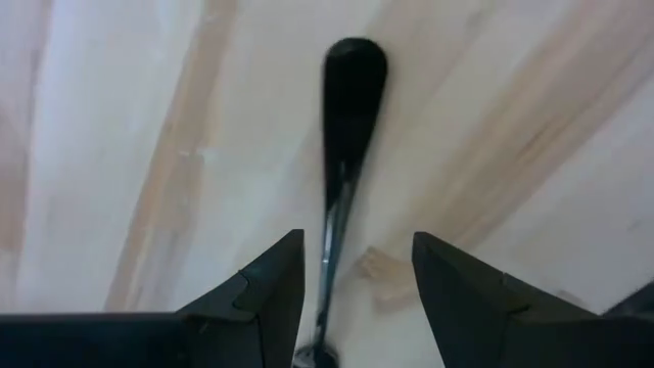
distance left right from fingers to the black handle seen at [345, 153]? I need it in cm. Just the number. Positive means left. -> 0.5
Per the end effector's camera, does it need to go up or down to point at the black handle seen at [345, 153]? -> up
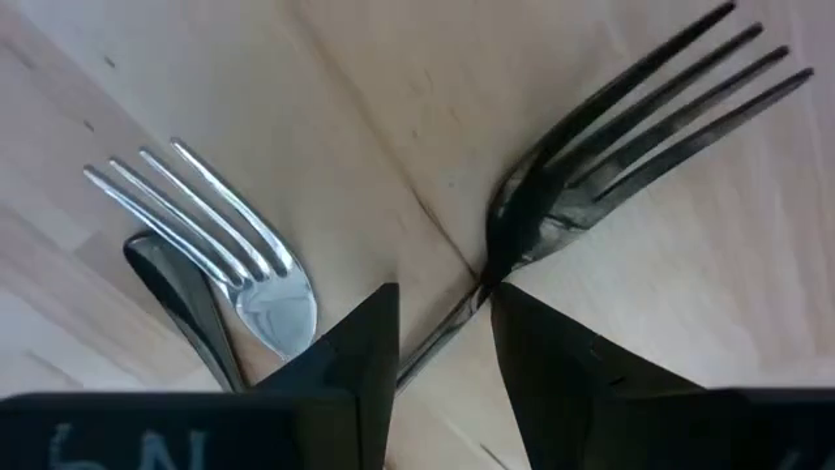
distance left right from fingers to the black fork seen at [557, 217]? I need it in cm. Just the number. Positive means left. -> -2.0
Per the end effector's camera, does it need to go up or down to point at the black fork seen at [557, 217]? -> up
